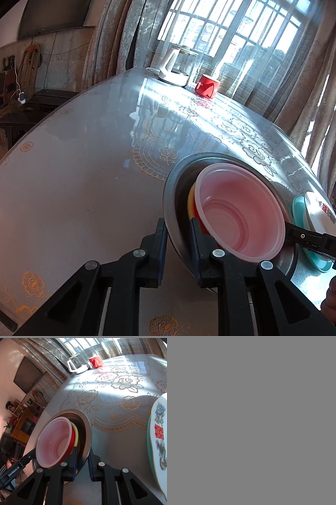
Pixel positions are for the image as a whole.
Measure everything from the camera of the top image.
- Which is farther away in this picture, the point at (144,161) or the red mug @ (207,86)? Format: JSON
- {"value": "red mug @ (207,86)"}
- The teal plate @ (299,206) — depth? Answer in millimeters. Format: JSON
- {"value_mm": 248}
- By how much does the camera's distance to the point at (147,142) exceed its distance to the large steel bowl @ (177,176)? Answer in millimeters. Format: JSON
- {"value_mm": 112}
